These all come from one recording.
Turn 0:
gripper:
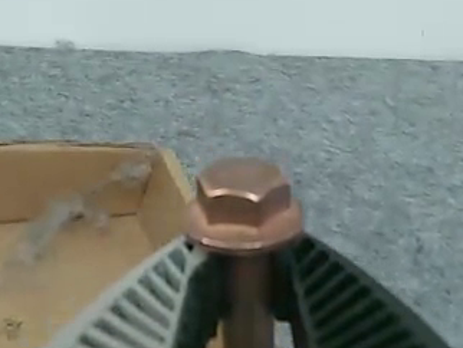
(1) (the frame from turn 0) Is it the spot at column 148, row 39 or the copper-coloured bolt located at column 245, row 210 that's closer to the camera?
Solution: the copper-coloured bolt located at column 245, row 210
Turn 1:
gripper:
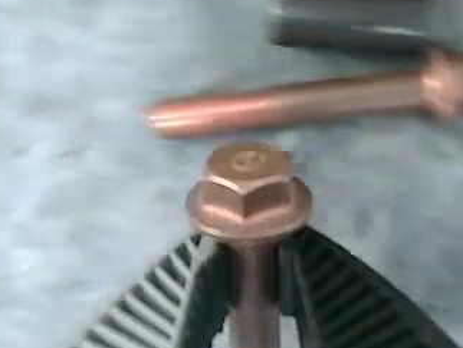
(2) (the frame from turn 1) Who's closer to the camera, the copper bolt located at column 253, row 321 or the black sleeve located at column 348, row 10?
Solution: the copper bolt
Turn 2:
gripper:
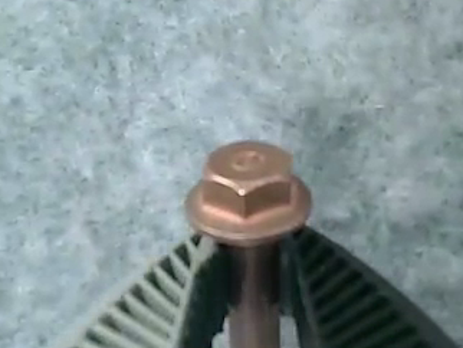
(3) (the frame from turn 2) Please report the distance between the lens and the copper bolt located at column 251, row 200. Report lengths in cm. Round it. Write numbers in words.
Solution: twelve centimetres
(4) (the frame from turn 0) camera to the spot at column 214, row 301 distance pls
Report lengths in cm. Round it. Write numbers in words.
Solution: eleven centimetres
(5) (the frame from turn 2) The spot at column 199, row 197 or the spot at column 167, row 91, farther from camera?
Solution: the spot at column 167, row 91
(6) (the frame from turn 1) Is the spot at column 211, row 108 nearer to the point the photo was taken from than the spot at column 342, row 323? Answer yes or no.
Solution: no
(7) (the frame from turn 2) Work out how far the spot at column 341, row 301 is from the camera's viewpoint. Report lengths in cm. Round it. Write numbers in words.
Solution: eleven centimetres
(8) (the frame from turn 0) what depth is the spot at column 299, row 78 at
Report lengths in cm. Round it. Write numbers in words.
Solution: forty-four centimetres
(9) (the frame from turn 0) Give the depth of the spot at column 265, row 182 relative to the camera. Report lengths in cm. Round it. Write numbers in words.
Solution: eleven centimetres
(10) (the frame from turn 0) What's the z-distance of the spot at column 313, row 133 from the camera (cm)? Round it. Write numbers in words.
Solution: thirty-nine centimetres
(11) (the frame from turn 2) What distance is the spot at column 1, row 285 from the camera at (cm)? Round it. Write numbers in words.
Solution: seventeen centimetres
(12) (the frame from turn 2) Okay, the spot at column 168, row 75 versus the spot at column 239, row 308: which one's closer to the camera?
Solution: the spot at column 239, row 308
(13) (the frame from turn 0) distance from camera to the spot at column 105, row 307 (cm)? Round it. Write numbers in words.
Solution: ten centimetres
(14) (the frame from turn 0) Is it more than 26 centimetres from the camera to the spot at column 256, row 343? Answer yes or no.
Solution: no
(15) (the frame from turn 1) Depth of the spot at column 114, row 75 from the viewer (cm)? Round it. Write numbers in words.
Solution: seventeen centimetres
